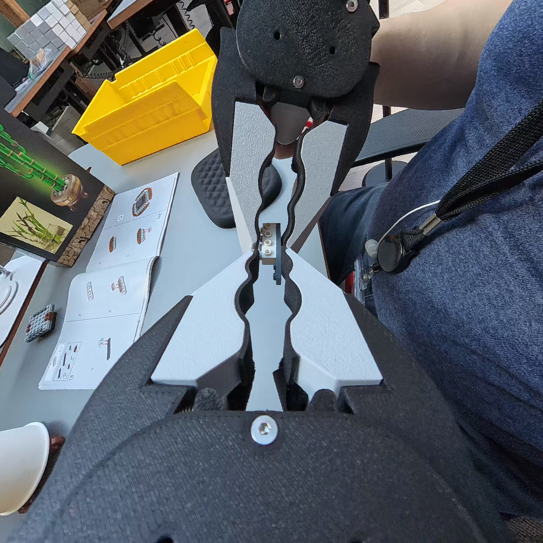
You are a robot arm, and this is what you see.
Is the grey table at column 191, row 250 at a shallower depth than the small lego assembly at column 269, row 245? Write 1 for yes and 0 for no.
0
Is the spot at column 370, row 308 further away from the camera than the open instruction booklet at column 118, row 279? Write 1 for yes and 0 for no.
0
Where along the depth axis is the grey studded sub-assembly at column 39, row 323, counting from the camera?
382 mm.
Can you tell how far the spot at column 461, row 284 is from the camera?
148 mm.
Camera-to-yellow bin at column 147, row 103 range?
431 mm.
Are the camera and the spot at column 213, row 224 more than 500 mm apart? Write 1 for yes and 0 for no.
0
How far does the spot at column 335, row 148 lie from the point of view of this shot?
139 mm.
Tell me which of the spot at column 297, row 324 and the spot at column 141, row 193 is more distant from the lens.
The spot at column 141, row 193.
